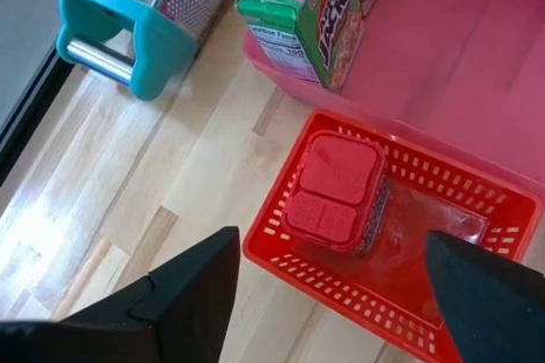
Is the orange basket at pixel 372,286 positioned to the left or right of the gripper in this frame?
Right
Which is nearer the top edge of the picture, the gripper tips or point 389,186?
Point 389,186
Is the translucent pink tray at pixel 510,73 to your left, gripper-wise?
No
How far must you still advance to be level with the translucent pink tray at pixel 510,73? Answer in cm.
20.3 centimeters
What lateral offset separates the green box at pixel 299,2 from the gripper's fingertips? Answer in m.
Left: 0.010 meters
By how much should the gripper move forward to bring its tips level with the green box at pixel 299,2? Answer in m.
0.129 meters
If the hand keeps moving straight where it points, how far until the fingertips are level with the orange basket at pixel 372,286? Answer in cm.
13.8 centimeters
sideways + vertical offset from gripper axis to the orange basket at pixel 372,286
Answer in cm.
Right: 4.3 centimeters; down: 11.4 centimeters
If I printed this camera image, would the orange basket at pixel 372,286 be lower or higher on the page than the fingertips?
Lower
